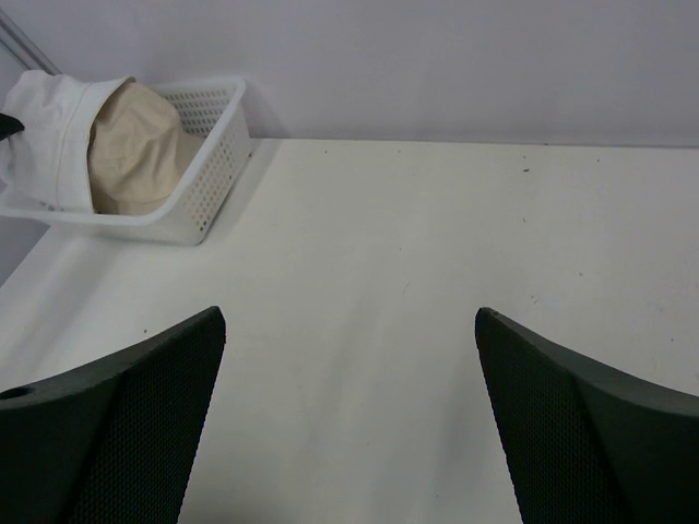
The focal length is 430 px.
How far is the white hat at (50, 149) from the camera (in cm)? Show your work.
Actual span ≈ 17.3 cm
Edge pixels: (37, 198), (71, 78)
Apparent span = sqrt((71 - 37)^2 + (198 - 78)^2) = 125 px
Depth = focal length * actual span / apparent span = 430 * 17.3 / 125 = 59.5 cm
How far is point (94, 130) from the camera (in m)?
0.538
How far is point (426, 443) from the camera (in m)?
0.364
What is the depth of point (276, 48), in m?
0.539
